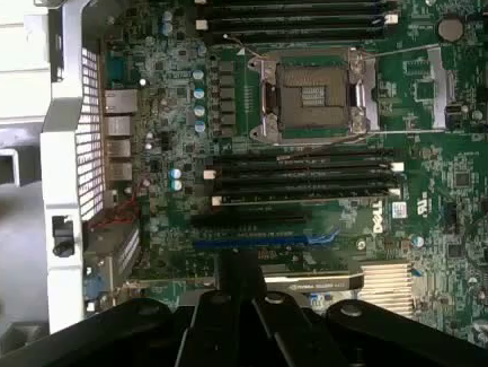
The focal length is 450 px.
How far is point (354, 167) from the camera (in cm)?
36.0
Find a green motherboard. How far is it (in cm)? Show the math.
Location: (388, 194)
Edges: (130, 163), (487, 163)
Size in pixels = 487 − 130 = 357 px
Real size ≈ 29.4 cm
Depth = focal length × real size ÷ size in pixels = 450 × 29.4 ÷ 357 = 37.1 cm
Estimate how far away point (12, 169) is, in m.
0.35
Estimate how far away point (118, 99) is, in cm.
33.2
